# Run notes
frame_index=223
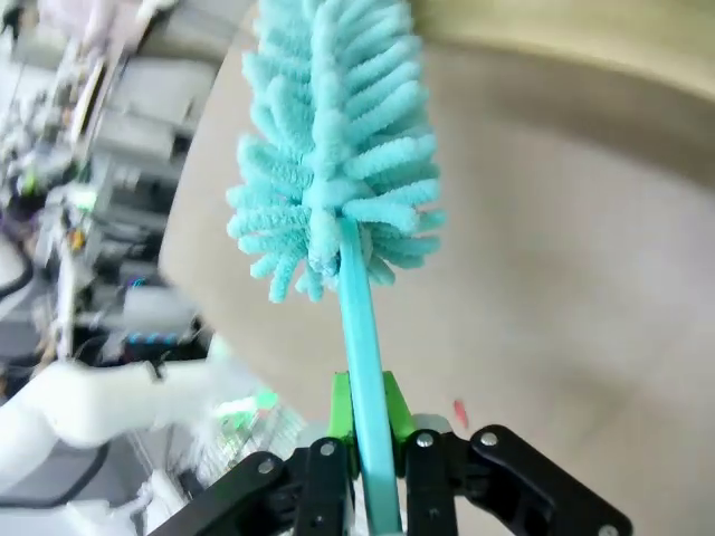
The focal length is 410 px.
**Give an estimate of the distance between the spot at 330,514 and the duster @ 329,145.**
About 115 mm

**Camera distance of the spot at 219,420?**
About 658 mm

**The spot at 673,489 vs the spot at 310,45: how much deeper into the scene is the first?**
About 41 mm

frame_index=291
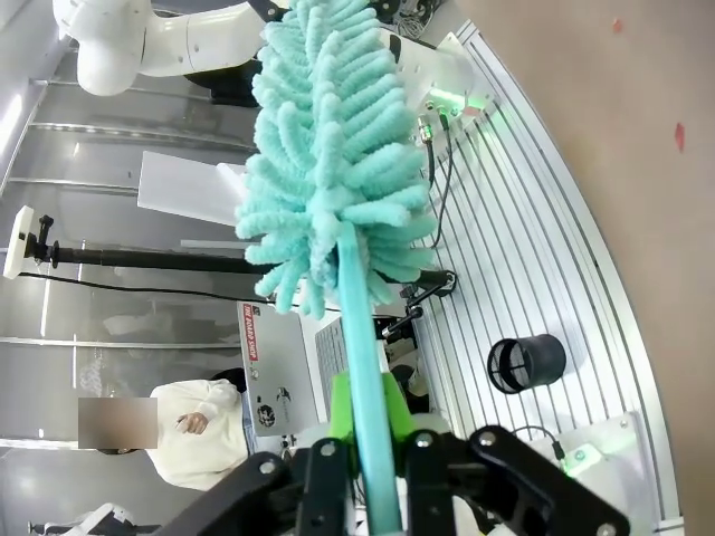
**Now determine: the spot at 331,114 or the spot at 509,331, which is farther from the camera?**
The spot at 509,331

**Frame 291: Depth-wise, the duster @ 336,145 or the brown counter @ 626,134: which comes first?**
The duster

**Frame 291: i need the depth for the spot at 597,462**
About 427 mm

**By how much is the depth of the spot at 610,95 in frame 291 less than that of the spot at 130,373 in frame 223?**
197 mm

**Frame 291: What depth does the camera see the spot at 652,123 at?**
About 342 mm

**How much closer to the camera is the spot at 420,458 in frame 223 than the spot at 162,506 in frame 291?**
1928 mm

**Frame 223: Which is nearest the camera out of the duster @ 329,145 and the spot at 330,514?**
The spot at 330,514

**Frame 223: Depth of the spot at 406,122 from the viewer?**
About 154 mm

